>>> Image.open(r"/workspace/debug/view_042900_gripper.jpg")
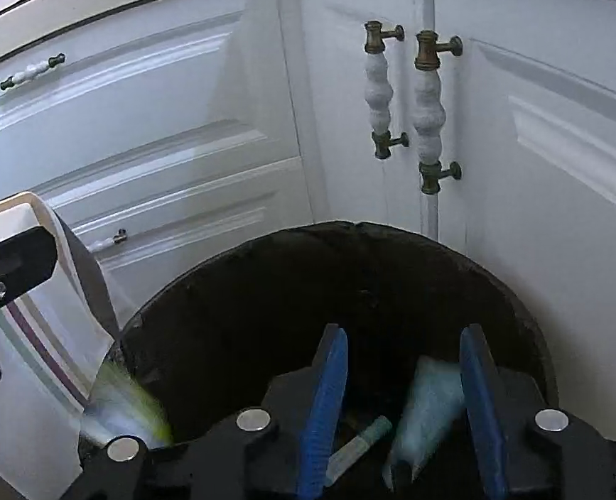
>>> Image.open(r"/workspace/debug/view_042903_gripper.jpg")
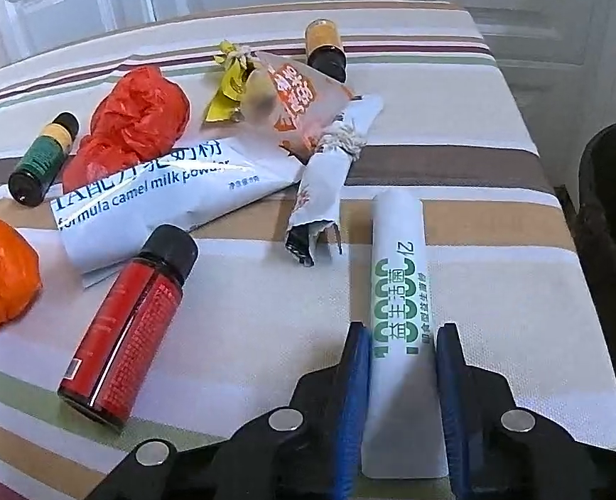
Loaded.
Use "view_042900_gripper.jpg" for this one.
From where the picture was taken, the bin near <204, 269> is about 320 mm away.
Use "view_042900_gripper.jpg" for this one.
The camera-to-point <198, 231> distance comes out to 769 mm.
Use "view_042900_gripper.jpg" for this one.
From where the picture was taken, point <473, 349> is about 100 mm away.
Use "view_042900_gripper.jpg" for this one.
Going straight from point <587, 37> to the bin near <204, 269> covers 282 mm.
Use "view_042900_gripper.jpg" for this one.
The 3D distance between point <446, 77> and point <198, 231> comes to 584 mm.
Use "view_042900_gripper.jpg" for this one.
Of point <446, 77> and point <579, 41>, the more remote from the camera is point <446, 77>.
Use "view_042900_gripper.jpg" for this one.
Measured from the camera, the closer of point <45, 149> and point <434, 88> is point <434, 88>.
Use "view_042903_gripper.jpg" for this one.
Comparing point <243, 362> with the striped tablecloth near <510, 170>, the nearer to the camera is point <243, 362>.
